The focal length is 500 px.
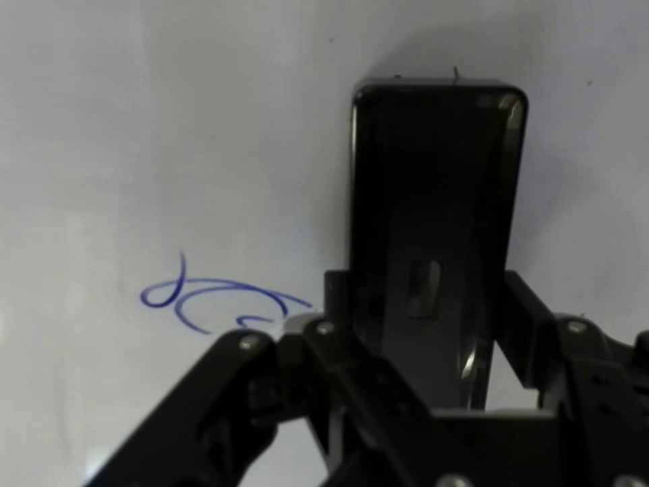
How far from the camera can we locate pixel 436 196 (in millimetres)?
139

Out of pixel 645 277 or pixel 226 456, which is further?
pixel 645 277

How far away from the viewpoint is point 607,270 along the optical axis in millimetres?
171

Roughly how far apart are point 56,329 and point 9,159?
0.175 feet

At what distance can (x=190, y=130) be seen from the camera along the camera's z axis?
14.5 cm

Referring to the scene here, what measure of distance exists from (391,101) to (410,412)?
0.081 metres

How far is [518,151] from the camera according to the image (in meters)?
0.135

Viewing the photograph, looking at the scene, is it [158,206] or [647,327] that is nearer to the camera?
[158,206]

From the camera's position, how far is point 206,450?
0.288ft

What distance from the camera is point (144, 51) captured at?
0.135 metres

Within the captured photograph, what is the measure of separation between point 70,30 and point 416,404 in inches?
4.89

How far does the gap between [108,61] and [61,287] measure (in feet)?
0.223

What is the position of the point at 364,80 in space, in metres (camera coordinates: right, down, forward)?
(0.012, -0.048, 0.146)

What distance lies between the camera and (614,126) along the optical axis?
0.501 feet

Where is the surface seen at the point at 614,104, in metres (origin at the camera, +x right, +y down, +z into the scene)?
(0.088, -0.042, 0.150)

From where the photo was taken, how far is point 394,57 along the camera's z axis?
14.6cm

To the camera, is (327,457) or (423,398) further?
(423,398)

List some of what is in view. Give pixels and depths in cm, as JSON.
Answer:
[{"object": "thin blue scribble", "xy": [229, 291], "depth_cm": 16.6}, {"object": "black duster", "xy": [435, 176], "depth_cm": 13.7}]
